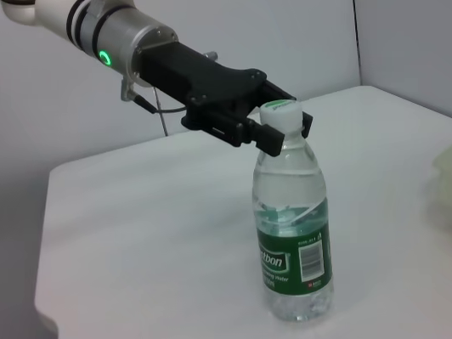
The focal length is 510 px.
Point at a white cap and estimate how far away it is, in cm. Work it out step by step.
Location: (282, 115)
Edge pixels: (261, 118), (302, 115)
Span in pixels = √((302 − 261)² + (118 − 115)²) = 41 px
Real span ≈ 3.2 cm
Distance = focal length × real span / span in pixels = 510 × 3.2 / 41 = 39.8 cm
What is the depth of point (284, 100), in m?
0.40
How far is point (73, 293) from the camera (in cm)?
52.0
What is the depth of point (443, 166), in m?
0.54
